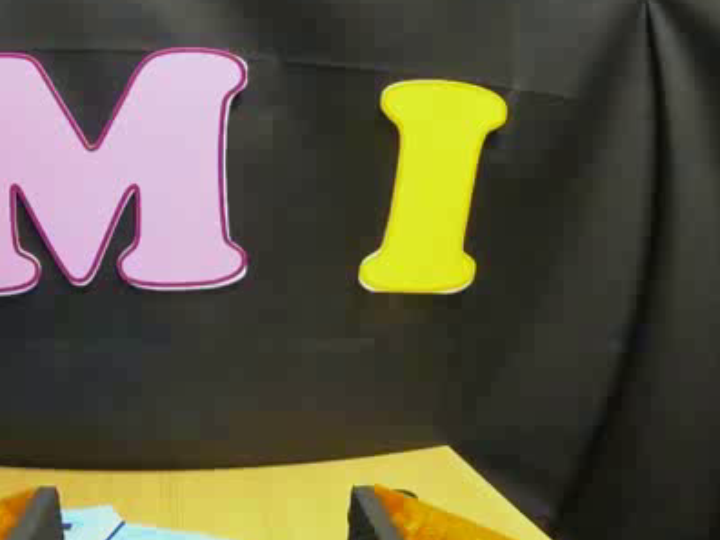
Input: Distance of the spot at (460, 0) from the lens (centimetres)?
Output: about 63.8 centimetres
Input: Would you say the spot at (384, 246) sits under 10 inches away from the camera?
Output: no
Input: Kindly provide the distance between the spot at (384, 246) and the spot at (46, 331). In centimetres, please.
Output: about 42.0 centimetres
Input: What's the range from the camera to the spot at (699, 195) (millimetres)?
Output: about 704 millimetres
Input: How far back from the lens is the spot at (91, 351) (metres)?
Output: about 0.631 metres
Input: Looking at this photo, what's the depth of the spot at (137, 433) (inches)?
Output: about 27.3 inches
